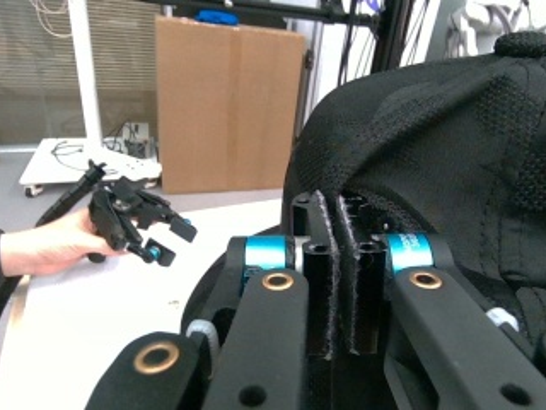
| distance camera to the point at 86,74 | 1.9 meters. |
| camera range to the point at 280,146 | 2.1 meters. |
| true distance the cardboard box at 227,103 to the point at 31,81 | 1.1 meters. |
| range the point at 263,253 to the point at 156,277 | 0.5 meters. |
| additional distance the point at 249,169 beyond the point at 156,277 | 1.6 meters. |
